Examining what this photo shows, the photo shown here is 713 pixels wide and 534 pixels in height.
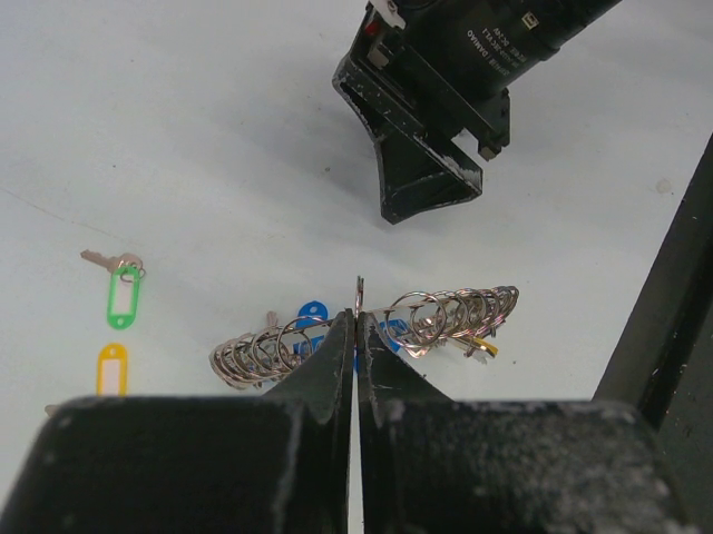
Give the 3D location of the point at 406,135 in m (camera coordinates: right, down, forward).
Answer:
(0.024, -0.070, 0.224)

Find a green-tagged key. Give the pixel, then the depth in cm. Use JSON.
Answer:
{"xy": [120, 296], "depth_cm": 33.3}

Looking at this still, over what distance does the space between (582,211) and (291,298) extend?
0.749 feet

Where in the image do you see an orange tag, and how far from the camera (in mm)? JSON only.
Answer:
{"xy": [111, 368], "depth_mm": 318}

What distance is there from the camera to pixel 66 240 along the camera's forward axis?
0.350 m

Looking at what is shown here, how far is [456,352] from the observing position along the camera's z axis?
0.307 m

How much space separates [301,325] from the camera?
1.031ft

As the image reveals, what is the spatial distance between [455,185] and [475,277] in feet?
0.307

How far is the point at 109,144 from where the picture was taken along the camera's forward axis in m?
0.371

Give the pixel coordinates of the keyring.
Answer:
[446, 312]

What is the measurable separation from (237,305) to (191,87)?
203 mm

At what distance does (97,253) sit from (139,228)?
0.038 metres

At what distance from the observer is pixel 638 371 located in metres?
0.298

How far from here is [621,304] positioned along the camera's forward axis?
1.010 feet

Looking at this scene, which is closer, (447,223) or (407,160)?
(407,160)

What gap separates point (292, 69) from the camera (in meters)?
0.377

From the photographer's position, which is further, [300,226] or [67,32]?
[67,32]

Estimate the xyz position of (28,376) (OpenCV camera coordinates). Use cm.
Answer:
(-24.8, 7.9, 32.2)

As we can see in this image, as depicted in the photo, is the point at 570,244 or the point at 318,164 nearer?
the point at 570,244

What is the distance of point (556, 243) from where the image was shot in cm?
32.2
